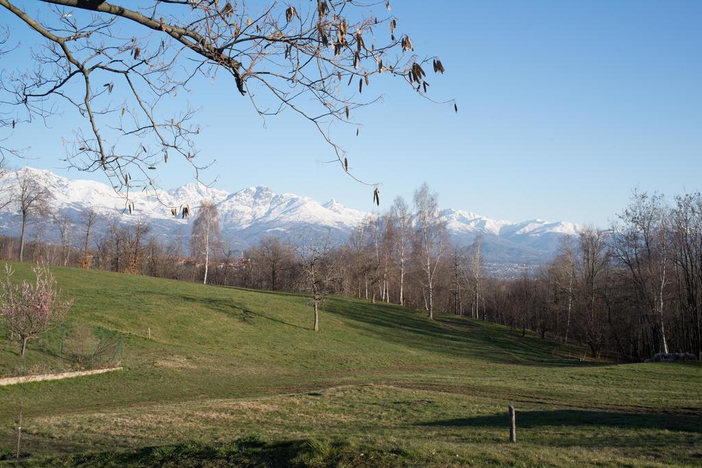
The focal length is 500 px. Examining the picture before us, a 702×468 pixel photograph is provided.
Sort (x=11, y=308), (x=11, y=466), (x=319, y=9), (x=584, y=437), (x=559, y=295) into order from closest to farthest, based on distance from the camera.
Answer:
(x=319, y=9)
(x=11, y=466)
(x=584, y=437)
(x=11, y=308)
(x=559, y=295)

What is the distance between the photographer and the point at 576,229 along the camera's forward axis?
65.8 m

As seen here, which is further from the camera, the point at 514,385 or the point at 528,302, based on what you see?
the point at 528,302

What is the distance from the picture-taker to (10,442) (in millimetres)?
12656

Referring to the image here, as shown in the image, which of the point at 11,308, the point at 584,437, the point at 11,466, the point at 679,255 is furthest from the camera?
the point at 679,255

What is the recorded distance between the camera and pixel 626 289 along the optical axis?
5250 centimetres

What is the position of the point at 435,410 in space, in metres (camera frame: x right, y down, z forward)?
(3.15, 6.55, 18.50)

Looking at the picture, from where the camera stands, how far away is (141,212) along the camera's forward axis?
835cm

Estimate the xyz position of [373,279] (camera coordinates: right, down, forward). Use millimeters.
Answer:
(3513, 7242, 78500)

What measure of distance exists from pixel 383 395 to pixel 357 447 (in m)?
14.2

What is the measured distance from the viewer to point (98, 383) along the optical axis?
961 inches

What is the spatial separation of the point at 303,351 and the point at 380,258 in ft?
137

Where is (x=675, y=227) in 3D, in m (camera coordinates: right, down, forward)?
(31.21, -0.66, 47.88)

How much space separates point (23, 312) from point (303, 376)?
1557 centimetres

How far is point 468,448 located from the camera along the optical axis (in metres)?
9.73

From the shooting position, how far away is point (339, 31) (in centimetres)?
554

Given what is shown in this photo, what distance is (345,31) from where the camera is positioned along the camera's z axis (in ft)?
18.3

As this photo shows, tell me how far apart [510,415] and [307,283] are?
33434 mm

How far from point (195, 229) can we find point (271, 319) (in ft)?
113

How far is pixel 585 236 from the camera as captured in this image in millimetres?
54375

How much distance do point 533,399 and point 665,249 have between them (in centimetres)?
3377

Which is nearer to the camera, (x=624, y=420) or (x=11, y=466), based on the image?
(x=11, y=466)

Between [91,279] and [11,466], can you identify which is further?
[91,279]
